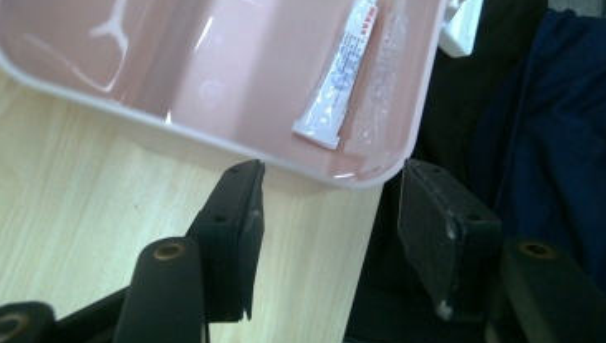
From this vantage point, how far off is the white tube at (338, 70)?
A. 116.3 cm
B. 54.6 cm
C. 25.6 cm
C.
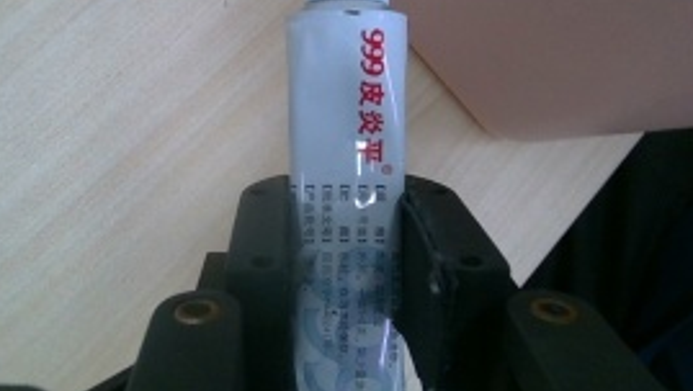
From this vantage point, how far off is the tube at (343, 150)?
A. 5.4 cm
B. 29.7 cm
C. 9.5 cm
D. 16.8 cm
C.
